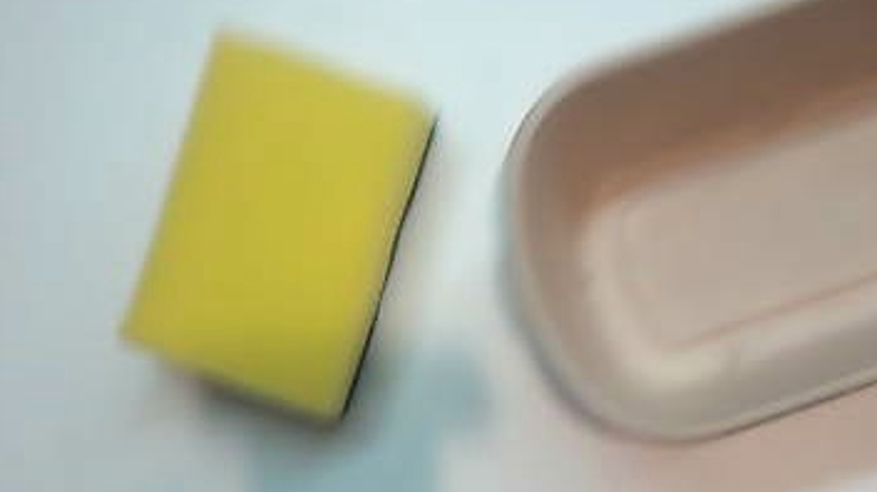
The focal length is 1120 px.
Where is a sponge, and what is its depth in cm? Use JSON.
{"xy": [257, 296], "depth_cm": 34.2}
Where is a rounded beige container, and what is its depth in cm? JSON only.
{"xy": [826, 192], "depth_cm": 36.4}
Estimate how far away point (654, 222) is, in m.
0.367
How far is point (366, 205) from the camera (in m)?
0.342
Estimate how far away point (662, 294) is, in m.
0.365
